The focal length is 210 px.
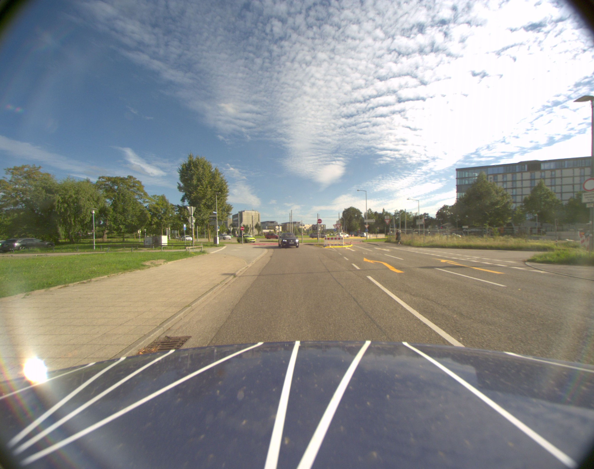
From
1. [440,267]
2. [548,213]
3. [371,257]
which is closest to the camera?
[440,267]

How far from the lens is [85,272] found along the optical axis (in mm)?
7868

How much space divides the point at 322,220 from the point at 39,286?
2329 centimetres

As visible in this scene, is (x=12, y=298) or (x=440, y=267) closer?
(x=12, y=298)

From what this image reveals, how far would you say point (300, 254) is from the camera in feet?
52.2

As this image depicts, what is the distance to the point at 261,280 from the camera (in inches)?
298

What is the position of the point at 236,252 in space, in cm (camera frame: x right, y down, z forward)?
(-559, 139, 1879)

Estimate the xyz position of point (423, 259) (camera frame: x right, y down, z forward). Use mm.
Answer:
(7496, 1335, 12434)

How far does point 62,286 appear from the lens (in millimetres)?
5948

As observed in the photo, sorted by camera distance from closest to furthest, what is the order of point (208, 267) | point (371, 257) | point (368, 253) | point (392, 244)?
point (208, 267) < point (371, 257) < point (368, 253) < point (392, 244)

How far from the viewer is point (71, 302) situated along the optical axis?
16.5 ft

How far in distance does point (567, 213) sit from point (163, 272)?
225 feet

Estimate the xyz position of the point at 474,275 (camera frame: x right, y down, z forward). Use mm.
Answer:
(6359, 1383, 7503)

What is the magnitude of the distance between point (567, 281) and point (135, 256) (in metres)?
21.4

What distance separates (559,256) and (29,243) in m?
47.8

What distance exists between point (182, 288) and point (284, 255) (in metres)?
9.90

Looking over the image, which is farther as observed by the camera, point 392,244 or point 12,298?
point 392,244

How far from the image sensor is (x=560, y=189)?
79.7 m

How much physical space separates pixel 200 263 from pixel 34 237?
3857cm

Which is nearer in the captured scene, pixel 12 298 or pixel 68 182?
pixel 12 298

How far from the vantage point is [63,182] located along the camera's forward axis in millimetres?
30469

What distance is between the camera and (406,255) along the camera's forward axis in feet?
48.0

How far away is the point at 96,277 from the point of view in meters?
7.08
